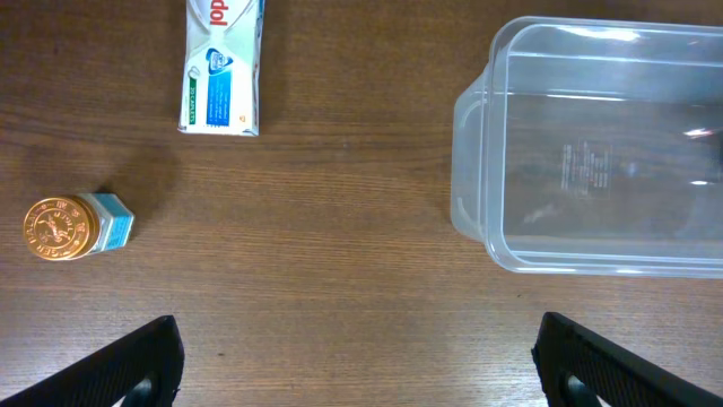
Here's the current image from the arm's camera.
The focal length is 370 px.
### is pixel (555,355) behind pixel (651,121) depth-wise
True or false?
False.

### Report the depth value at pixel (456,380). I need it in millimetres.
289

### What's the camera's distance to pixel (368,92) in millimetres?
283

